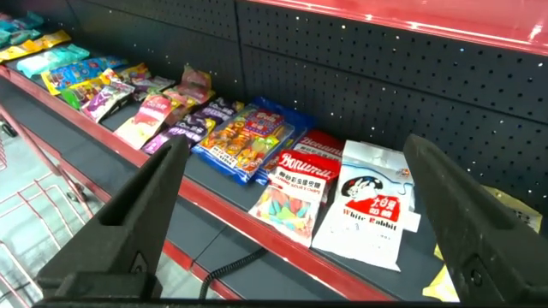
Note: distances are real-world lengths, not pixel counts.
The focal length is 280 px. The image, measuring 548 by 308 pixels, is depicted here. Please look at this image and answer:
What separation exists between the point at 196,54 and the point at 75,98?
0.377 metres

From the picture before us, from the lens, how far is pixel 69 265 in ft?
0.220

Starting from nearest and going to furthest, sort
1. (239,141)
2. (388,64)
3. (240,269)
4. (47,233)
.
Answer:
(388,64) < (239,141) < (240,269) < (47,233)

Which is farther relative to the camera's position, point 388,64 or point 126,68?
point 126,68

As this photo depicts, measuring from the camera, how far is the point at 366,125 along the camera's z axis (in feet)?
2.051

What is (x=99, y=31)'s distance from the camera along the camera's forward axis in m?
1.020

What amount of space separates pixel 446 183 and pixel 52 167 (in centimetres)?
127.2

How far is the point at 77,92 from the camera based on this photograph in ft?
2.737

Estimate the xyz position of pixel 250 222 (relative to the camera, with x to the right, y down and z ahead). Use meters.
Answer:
(-0.045, 0.124, 0.523)

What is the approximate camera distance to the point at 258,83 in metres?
0.728

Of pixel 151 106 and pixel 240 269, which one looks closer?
pixel 151 106

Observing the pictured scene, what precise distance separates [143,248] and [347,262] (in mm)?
431

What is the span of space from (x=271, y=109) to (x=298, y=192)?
10.60 inches

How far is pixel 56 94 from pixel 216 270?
72.2 cm

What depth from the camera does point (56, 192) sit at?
1.246 metres

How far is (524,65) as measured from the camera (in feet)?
1.357

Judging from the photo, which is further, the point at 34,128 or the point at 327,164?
the point at 34,128

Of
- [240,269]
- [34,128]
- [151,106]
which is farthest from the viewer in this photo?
[34,128]

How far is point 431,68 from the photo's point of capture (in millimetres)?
483

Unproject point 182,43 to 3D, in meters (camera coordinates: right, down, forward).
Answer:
(-0.262, -0.319, 0.801)

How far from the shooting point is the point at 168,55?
0.875m

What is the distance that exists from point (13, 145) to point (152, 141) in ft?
4.513

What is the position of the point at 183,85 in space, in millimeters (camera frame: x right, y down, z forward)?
(-279, -215, 865)
